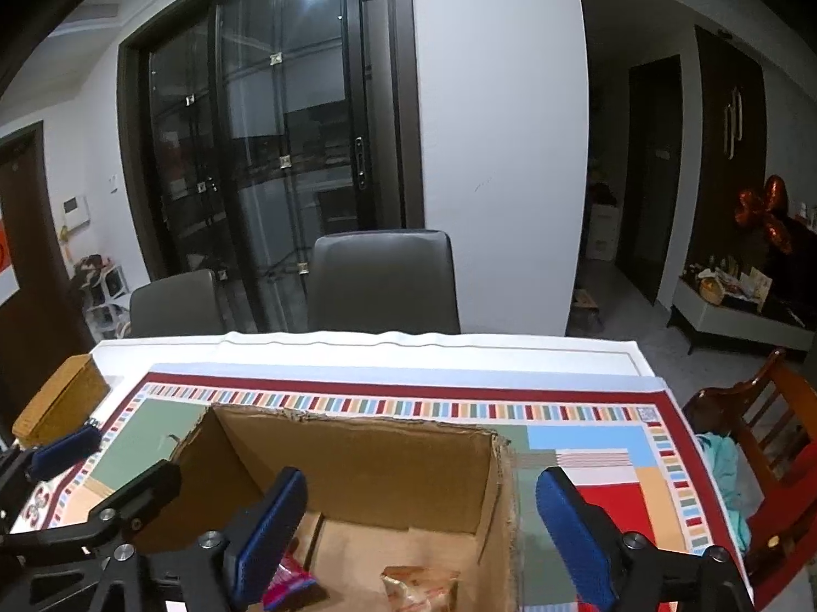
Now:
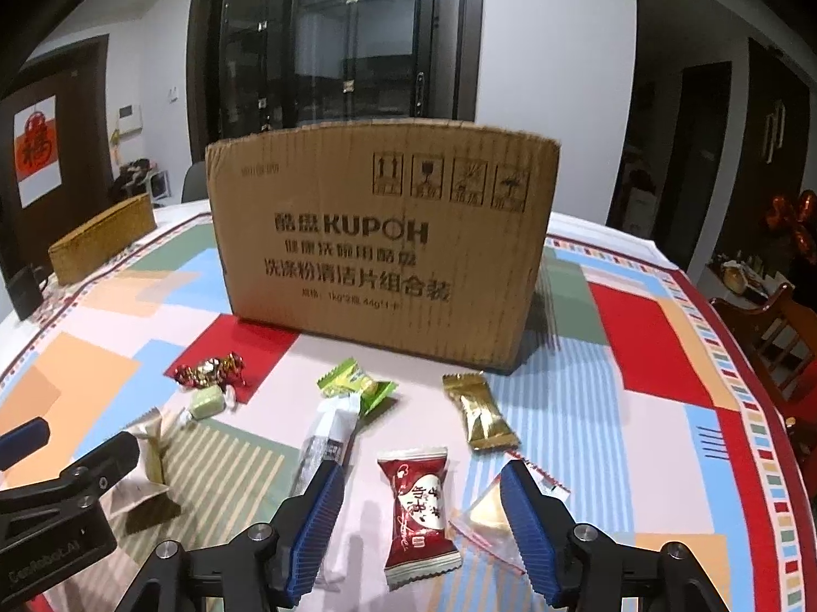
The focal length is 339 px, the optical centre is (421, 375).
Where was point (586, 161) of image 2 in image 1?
[547, 211]
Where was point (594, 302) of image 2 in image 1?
hidden
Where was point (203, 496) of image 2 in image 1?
out of view
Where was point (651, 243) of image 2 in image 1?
[632, 344]
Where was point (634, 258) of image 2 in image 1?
[615, 395]
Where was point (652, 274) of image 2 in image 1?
[635, 420]
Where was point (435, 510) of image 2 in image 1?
out of view
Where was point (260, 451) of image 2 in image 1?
out of view
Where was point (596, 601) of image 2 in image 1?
on the gripper
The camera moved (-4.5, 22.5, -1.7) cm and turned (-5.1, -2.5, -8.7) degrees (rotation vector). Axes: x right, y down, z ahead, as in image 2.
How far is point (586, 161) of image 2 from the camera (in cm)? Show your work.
In image 1: (547, 211)
Lens distortion: too large to triangulate
Depth ≈ 100.8 cm
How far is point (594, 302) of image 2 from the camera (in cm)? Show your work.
In image 1: hidden, so can't triangulate
Depth ≈ 31.7 cm
